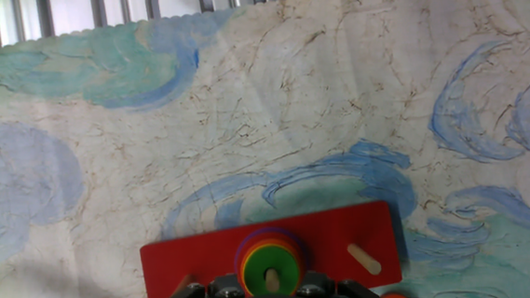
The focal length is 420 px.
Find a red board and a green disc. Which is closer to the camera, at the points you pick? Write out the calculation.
Red board: pixel (198, 255), depth ≈ 30.0 cm
Green disc: pixel (271, 256), depth ≈ 26.8 cm
Compare the depths: 26.8 < 30.0
Answer: green disc
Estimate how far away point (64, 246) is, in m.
0.306
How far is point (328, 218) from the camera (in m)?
0.302
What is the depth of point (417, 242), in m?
0.311
